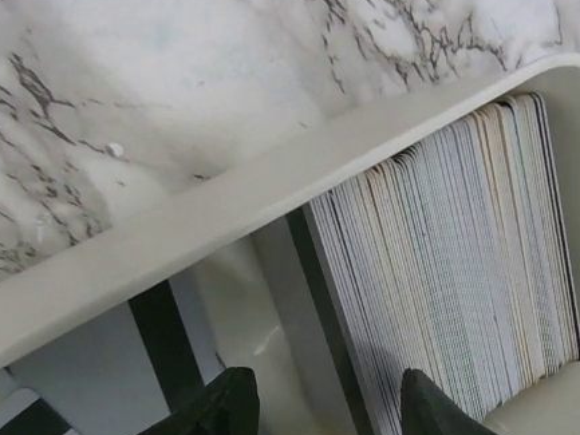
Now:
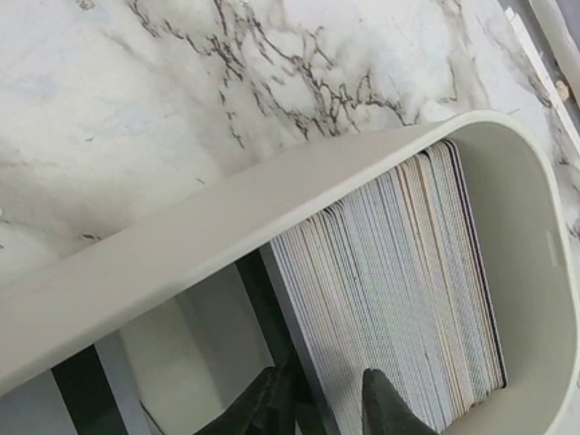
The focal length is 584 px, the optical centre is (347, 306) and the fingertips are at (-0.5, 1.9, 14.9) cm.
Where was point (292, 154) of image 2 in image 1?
[388, 99]
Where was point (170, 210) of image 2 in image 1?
[269, 153]
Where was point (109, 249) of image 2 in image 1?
[202, 191]
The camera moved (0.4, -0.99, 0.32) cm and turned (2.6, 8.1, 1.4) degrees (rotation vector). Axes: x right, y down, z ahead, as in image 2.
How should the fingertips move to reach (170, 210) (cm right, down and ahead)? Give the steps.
In image 1: (269, 153)
Lens distortion: small
Corrected for the turn = (269, 153) rotated by (-2.6, -8.1, -1.4) degrees = (181, 180)
Shift in y = 180 − 210 = -30 px
Pixels from centre = 180 − 306 = -126 px
Depth = (focal length × move down − pixels from centre × move ahead) ÷ shift = (584 × (-0.99) − (-126) × 0.32) ÷ (-30) = (-578.16 − (-40.32)) ÷ (-30) = -537.84 ÷ (-30) = 17.9 cm
Right of the camera = (x − centre x) × depth ÷ focal length = (170 − 347) × 17.9 ÷ 584 = -5.4 cm
Down from the camera = (y − centre y) × depth ÷ focal length = (210 − 306) × 17.9 ÷ 584 = -2.9 cm
From the fingertips = (right, down, depth) − fingertips = (-5.4, -2.9, 17.9) − (-0.5, 1.9, 14.9) = (-4.9, -4.8, 3.0) cm
Between the fingers? no
